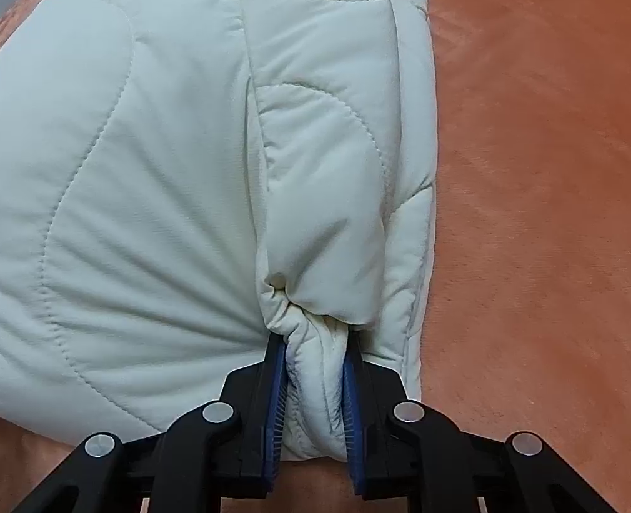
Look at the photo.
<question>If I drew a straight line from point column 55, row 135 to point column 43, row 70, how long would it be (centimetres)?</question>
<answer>roughly 3.6 centimetres</answer>
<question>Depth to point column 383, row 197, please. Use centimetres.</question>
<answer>roughly 10.4 centimetres</answer>
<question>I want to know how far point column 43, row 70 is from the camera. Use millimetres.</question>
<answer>roughly 109 millimetres</answer>
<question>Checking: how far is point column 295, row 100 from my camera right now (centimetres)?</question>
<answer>roughly 10.2 centimetres</answer>
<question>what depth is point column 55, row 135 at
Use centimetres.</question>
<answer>roughly 10.3 centimetres</answer>
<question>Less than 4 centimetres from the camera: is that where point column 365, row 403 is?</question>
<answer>no</answer>
